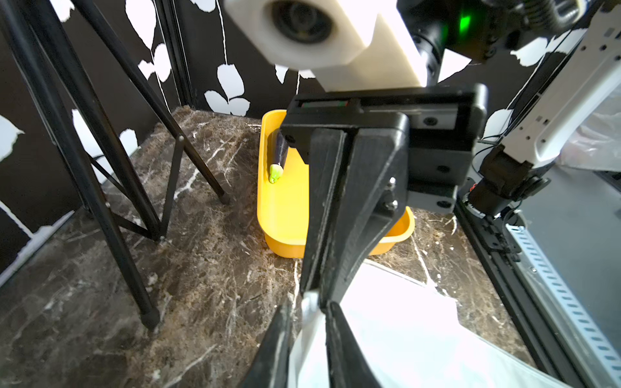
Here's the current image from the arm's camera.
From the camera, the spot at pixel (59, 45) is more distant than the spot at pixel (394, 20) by 86 mm.
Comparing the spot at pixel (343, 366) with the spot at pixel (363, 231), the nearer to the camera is the spot at pixel (343, 366).
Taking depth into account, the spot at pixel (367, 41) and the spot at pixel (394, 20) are 23 mm apart.
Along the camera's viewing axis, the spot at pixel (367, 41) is 69 mm out.
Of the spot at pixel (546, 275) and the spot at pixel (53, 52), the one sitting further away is the spot at pixel (546, 275).
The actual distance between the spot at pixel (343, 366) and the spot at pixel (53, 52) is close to 273 mm.
